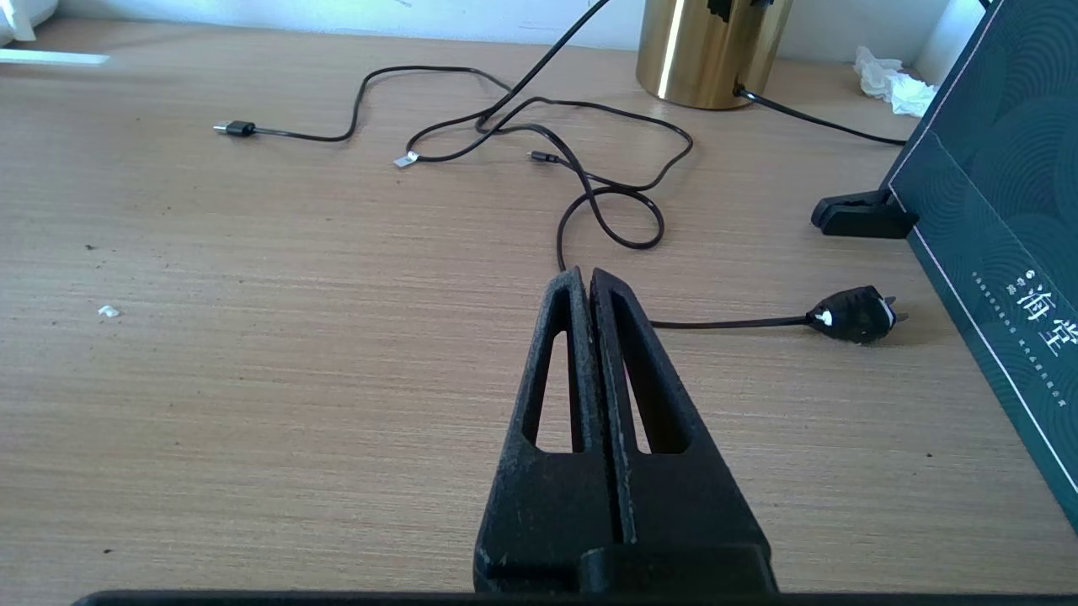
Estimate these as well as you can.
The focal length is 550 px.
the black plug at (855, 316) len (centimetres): 4.9
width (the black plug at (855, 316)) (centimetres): 3.3
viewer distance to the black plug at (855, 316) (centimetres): 32.5
